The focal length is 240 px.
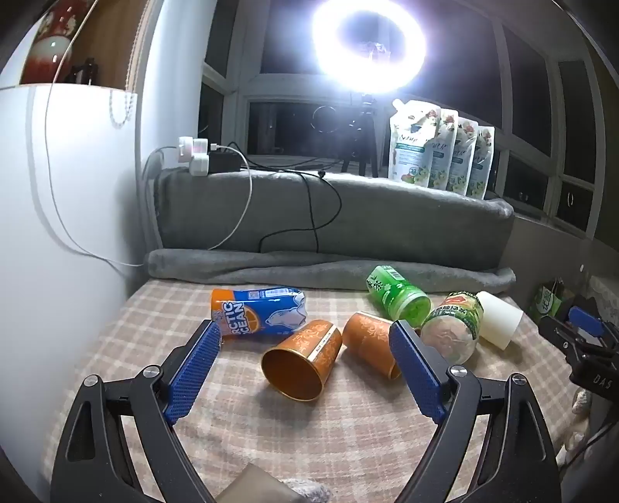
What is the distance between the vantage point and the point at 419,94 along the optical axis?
0.936 metres

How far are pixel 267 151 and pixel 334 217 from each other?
88.8 cm

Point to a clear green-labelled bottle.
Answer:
[454,325]

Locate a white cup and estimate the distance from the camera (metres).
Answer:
(499, 319), 0.273 metres

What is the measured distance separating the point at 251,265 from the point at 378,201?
263mm

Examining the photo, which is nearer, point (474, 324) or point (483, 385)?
point (483, 385)

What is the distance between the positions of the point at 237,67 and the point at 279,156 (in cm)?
53.5

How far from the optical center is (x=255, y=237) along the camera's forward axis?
45.2 cm

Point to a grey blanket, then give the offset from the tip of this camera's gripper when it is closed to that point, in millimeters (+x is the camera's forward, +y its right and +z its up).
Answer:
(329,267), offset (301, 44, 17)

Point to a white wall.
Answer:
(58, 232)

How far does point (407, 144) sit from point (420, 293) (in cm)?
37.3

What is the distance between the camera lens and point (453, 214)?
424 mm

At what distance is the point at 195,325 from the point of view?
32.0 cm

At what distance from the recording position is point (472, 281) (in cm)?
41.9

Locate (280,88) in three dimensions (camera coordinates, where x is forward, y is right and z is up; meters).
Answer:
(0.935, -0.118, 0.818)

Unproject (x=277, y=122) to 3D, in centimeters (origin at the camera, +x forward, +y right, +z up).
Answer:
(106.0, -14.1, 68.4)

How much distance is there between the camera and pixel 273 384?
240 millimetres

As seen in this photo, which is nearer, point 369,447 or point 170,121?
point 369,447

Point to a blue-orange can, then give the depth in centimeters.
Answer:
(259, 311), 29.1 centimeters

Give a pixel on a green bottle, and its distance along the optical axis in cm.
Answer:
(398, 296), 33.6 cm

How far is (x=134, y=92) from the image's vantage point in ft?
0.991

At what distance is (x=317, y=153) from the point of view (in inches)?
44.96

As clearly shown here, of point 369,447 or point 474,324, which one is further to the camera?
point 474,324
